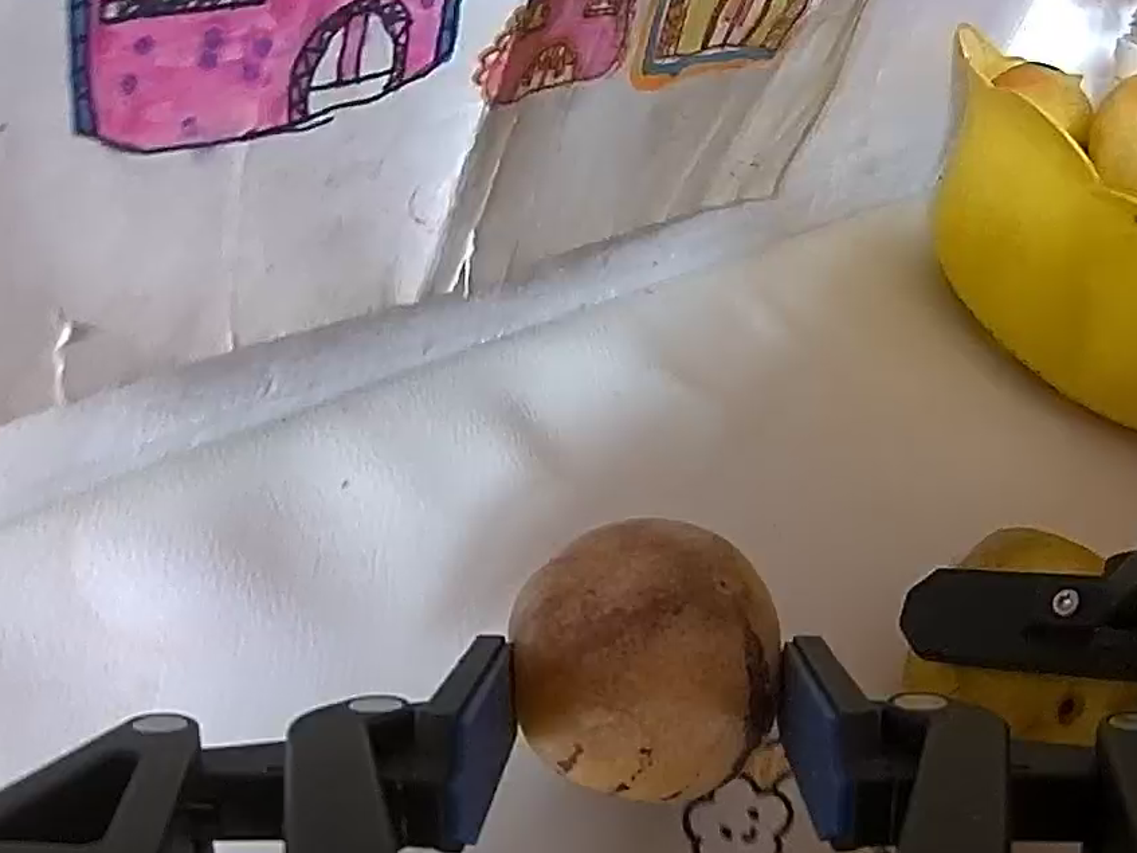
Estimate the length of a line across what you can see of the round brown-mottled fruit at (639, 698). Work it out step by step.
Physical size ≈ 4.2 cm
Endpoints: (632, 800), (654, 519)
Size in the image = √((654 - 632)² + (800 - 519)²) = 282 px
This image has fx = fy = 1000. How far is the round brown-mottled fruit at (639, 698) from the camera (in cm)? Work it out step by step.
Depth = focal length · physical size / size in the image = 1000 · 4.2 / 282 = 14.9 cm
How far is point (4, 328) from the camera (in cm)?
12.5
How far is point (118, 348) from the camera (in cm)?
14.6
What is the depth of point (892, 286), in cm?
39.5
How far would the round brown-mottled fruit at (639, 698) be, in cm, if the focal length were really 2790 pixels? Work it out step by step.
Depth = focal length · physical size / size in the image = 2790 · 4.2 / 282 = 41.6 cm
